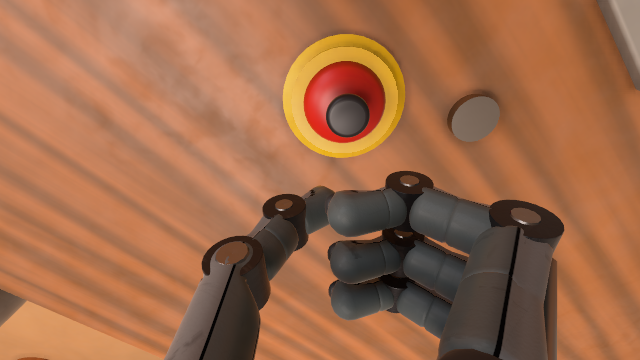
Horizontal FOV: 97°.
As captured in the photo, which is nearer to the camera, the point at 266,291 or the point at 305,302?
the point at 266,291

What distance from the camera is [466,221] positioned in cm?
6.9

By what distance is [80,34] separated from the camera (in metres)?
0.22

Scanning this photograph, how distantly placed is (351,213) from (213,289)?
0.133 ft

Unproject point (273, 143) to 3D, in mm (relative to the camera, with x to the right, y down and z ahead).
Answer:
(-43, -34, 264)

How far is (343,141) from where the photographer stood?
243 millimetres

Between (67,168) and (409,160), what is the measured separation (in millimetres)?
334

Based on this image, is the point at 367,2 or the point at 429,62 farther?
the point at 429,62

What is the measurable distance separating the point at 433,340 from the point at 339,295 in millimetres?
412

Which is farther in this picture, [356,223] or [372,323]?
[372,323]

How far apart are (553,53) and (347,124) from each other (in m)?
0.18

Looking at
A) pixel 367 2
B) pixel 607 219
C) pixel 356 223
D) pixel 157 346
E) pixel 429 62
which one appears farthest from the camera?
pixel 157 346

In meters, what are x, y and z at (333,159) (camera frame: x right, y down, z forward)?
(0.013, -0.020, 0.273)

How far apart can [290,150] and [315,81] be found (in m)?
0.07

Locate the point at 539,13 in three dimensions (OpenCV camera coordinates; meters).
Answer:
(0.165, -0.125, 0.213)

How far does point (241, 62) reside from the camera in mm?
229

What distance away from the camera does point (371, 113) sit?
0.746ft

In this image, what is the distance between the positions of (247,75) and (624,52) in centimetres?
29.7

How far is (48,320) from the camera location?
1.61 m

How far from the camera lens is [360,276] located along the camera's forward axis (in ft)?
0.28

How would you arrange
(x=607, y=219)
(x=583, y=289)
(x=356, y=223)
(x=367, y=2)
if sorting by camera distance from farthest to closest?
(x=583, y=289) > (x=607, y=219) > (x=367, y=2) > (x=356, y=223)

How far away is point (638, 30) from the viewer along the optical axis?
20.6cm

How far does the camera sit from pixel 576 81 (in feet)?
0.78
